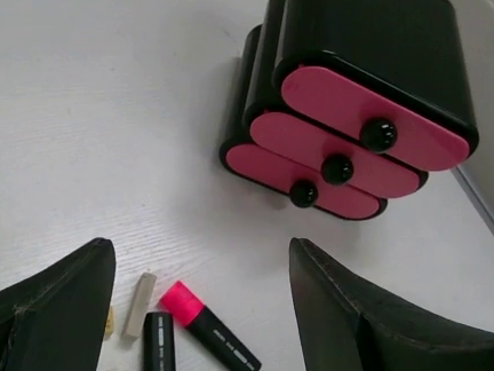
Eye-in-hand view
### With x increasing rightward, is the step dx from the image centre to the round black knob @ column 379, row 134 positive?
yes

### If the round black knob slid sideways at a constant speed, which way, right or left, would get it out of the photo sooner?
right

